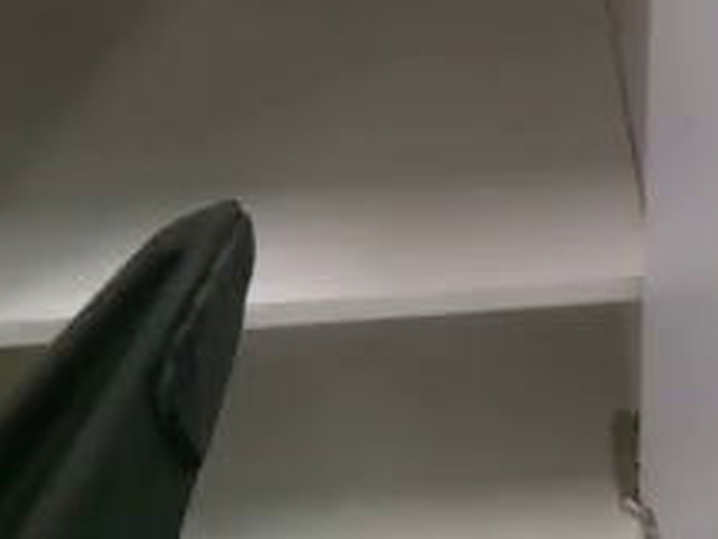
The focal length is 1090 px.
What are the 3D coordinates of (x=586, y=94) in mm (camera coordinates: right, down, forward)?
(125, -96, 589)

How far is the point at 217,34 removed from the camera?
2.246 feet

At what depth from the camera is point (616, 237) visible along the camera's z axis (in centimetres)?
51.6

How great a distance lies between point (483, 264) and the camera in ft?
1.705

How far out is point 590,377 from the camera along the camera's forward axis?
769 millimetres

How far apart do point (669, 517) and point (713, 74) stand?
0.287m

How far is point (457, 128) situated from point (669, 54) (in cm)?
21.2

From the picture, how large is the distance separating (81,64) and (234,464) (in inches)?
11.26

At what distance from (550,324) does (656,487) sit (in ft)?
0.836

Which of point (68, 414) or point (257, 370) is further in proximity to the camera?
point (257, 370)

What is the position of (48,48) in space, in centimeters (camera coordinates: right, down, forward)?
(-18.0, -13.2, 70.0)

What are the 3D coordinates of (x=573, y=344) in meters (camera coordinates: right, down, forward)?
(0.158, 0.056, 0.790)

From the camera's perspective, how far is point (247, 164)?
59.9 centimetres

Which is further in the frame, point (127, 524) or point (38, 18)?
point (38, 18)

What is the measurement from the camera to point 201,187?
1.942 ft

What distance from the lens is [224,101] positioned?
2.103 ft

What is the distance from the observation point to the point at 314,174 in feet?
1.914

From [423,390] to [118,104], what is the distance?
0.951 ft

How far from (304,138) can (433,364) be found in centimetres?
25.8

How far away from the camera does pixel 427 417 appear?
0.779 metres
